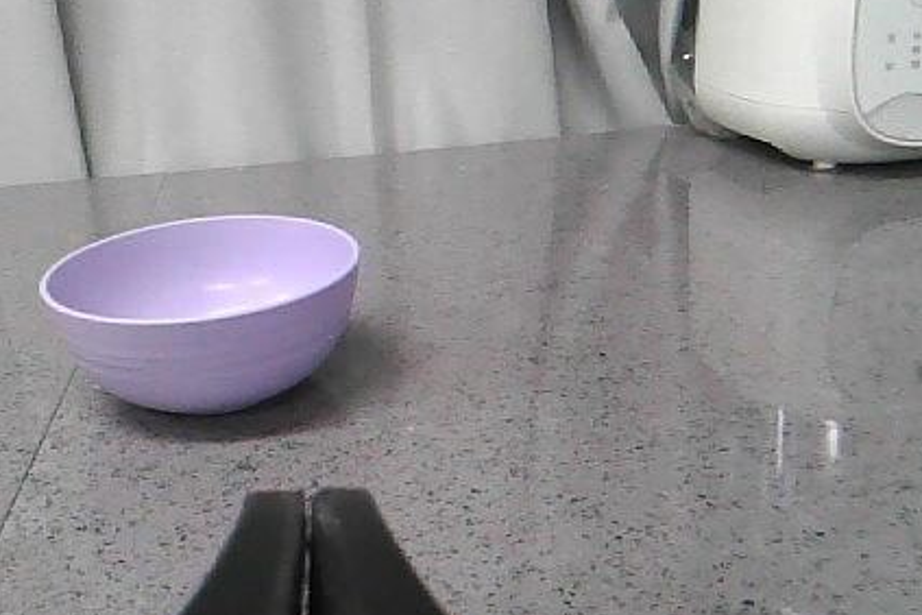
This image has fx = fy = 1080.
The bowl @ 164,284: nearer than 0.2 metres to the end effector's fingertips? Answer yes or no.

No.

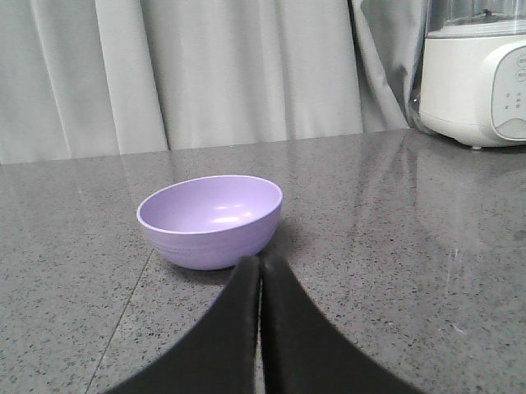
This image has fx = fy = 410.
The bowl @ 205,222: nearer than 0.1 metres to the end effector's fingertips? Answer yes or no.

No.

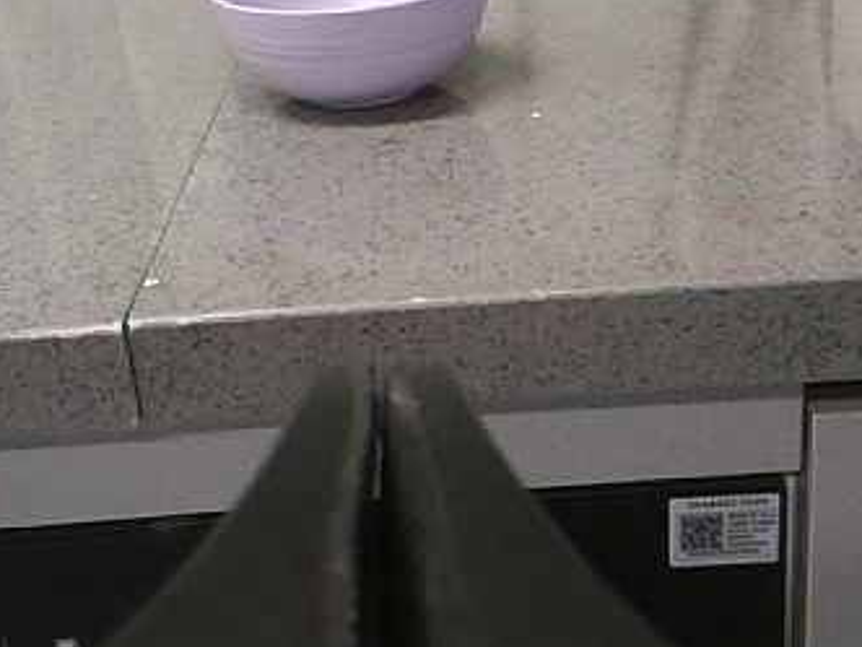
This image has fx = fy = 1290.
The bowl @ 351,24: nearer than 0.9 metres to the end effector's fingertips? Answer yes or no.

Yes.

